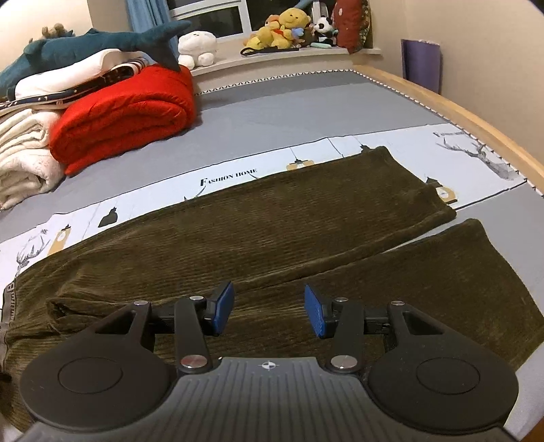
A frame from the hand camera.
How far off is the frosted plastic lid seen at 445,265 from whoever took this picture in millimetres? frosted plastic lid not found
Locate a bed and estimate the distance from the camera (millimetres). 306,102, 813 mm
